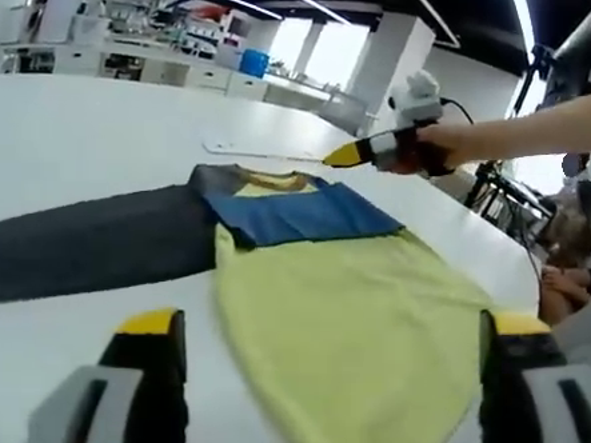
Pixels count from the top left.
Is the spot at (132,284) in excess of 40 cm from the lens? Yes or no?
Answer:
No
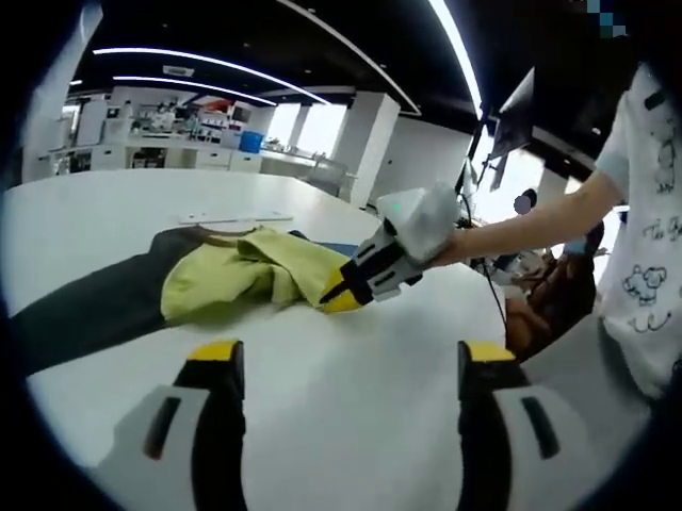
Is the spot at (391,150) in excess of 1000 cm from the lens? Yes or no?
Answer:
No
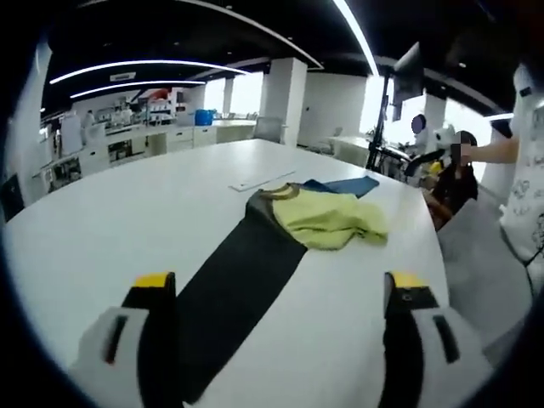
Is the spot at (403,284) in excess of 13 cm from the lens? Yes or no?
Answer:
No
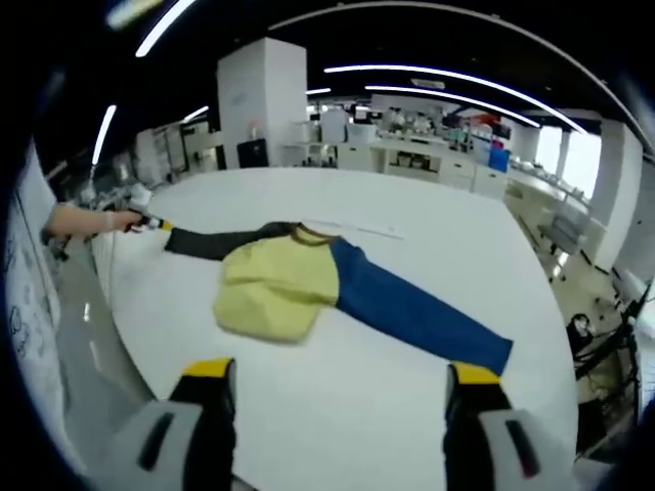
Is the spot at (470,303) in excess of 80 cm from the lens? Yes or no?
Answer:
No
